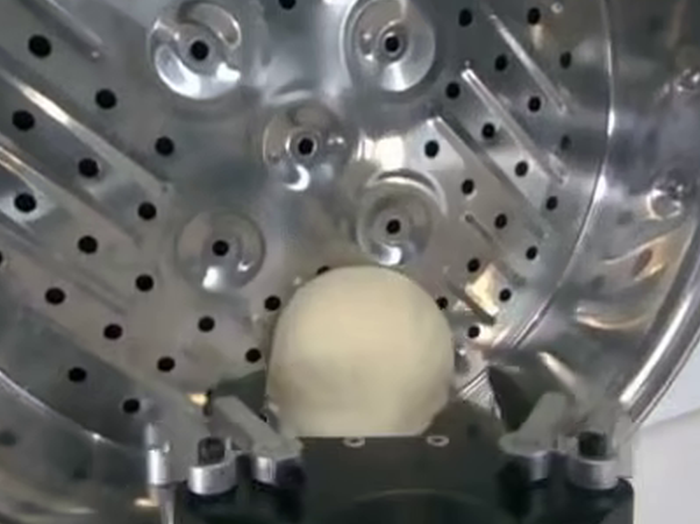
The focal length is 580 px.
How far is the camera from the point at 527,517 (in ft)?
0.452

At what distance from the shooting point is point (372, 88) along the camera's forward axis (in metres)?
0.222

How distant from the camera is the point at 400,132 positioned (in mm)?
231

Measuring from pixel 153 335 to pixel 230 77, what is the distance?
10.2cm

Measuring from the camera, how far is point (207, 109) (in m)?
0.206

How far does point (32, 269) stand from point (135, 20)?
0.094 meters

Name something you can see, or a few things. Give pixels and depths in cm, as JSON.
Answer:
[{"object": "steamer", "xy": [53, 181], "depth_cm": 19.7}]

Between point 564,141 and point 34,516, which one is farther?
point 564,141

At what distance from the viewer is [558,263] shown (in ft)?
0.865

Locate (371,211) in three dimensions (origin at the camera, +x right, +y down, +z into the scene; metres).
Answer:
(0.009, -0.021, 0.237)

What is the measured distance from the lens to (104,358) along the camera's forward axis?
222mm

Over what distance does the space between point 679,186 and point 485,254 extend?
8.1 cm

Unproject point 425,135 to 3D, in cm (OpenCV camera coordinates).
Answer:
(3.1, -5.1, 23.5)

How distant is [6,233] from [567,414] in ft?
0.638

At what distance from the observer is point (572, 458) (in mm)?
151

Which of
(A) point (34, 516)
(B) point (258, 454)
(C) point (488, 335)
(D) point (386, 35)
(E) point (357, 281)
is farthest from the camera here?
(C) point (488, 335)

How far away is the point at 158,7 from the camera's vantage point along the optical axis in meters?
0.190

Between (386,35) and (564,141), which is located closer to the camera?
(386,35)
